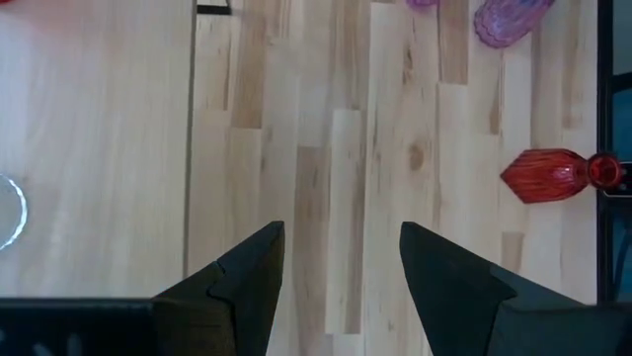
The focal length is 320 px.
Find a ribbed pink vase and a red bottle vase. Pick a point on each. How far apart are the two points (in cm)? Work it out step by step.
Ribbed pink vase: at (506, 18), depth ≈ 38.8 cm
Red bottle vase: at (547, 174), depth ≈ 35.7 cm
Gap in the image plane ≈ 19.4 cm
Depth gap = 38.8 - 35.7 = 3.1 cm
Straight-line distance = √(gap in the image plane² + depth gap²) = √(19.4² + 3.1²) = 19.6 cm
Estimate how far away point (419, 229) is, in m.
0.098
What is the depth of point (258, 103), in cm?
39.9
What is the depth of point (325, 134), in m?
0.404
